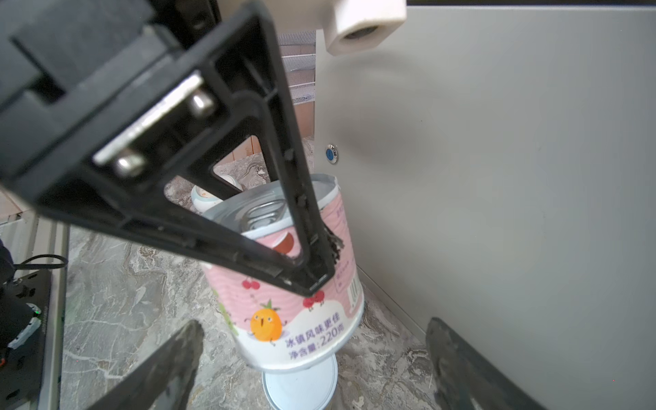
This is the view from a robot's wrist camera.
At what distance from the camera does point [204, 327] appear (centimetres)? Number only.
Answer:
31.3
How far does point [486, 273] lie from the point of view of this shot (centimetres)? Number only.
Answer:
20.2
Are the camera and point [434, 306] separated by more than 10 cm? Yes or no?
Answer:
Yes.
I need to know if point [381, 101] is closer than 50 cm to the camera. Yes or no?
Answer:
Yes.
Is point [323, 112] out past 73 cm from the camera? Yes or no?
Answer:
No.
